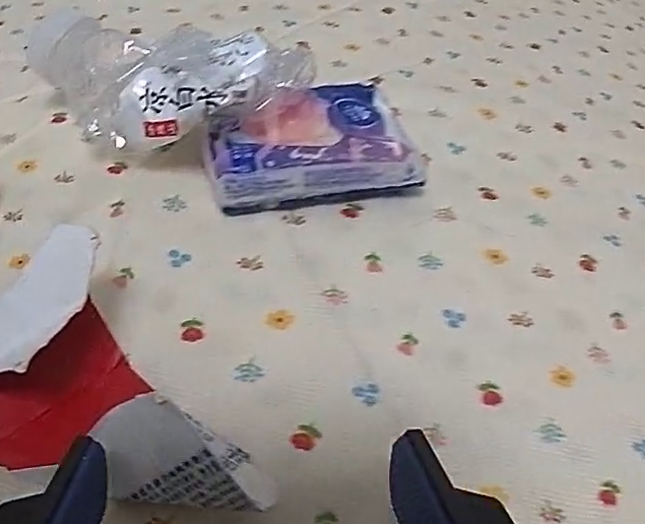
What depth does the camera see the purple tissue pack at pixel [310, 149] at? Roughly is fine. About 20 cm
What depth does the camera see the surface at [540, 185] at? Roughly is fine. About 24 cm
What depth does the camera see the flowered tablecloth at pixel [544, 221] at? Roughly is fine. About 22 cm
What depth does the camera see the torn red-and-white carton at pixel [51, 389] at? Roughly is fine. About 14 cm
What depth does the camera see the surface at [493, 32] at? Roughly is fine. About 34 cm
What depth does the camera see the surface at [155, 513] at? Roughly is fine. About 14 cm
